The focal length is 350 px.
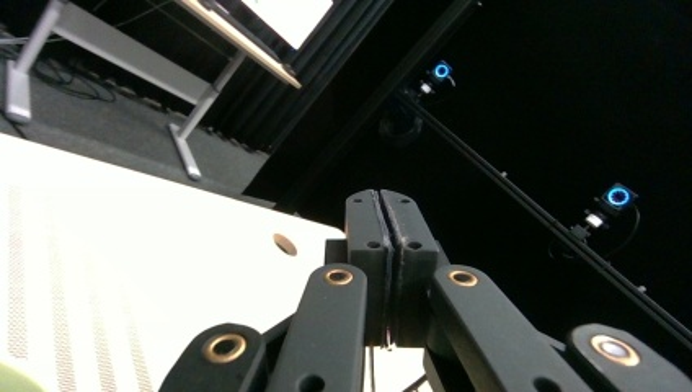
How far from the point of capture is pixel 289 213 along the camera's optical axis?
1.822 meters

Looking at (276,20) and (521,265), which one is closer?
(521,265)

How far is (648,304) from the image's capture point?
1.075 metres

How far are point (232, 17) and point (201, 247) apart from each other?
162.4 centimetres

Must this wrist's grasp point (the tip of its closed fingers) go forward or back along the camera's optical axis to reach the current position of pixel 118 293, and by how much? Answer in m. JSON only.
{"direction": "forward", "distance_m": 0.172}

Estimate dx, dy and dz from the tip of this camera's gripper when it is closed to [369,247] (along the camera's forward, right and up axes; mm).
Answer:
(-29, -5, -6)

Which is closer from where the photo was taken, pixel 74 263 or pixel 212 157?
pixel 74 263

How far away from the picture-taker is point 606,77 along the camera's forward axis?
50.44 inches

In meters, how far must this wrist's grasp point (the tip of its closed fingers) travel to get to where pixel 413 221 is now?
0.023

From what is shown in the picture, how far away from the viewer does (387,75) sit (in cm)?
164.4

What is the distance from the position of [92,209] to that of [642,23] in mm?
1702

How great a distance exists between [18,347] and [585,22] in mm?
1762

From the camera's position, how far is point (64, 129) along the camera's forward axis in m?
1.399

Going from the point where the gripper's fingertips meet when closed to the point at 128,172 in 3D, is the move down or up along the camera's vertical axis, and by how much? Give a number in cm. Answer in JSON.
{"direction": "up", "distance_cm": 3.4}

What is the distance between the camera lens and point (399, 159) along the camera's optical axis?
1.665 m

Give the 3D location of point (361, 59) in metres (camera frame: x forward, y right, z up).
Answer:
(1.534, 0.074, 0.590)

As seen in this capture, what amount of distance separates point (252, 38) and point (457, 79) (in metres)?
0.982

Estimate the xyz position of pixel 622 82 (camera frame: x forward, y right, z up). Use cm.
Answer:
(125.1, 99.4, 40.3)

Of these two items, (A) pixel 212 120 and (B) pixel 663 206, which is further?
(A) pixel 212 120

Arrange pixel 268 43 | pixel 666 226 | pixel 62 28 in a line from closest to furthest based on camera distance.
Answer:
pixel 666 226 → pixel 62 28 → pixel 268 43

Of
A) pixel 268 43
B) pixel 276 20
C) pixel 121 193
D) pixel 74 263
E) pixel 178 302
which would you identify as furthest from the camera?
pixel 268 43

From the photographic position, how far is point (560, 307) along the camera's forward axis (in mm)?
1231

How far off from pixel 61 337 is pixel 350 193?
5.112 feet

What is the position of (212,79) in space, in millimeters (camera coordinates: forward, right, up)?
(2054, -766, 677)

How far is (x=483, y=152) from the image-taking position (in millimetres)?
1468

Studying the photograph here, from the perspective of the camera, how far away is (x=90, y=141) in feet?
4.761

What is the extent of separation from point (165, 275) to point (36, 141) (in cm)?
133.7
